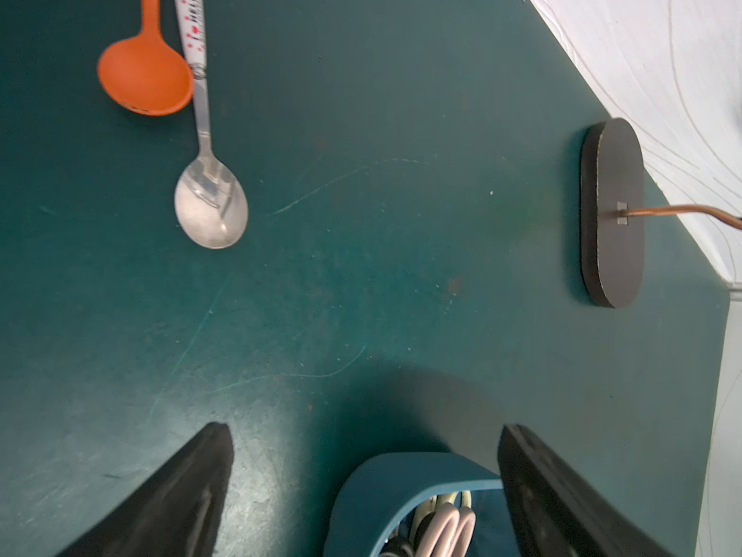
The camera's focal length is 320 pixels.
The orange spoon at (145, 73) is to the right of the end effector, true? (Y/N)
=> N
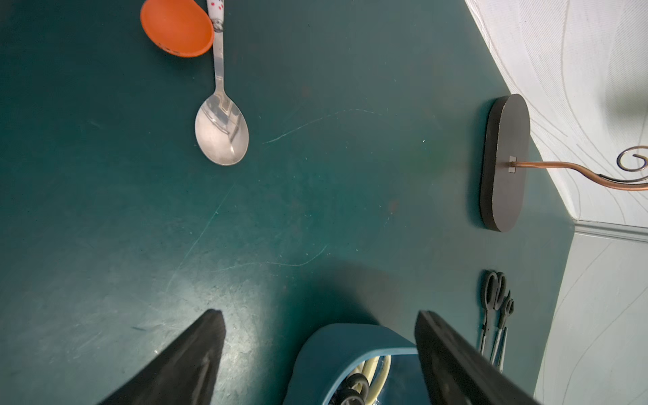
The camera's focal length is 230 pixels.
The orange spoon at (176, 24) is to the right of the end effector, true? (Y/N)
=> N
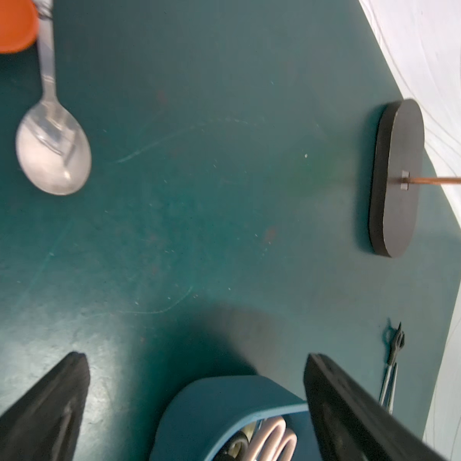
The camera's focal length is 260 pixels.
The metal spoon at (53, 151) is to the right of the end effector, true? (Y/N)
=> N
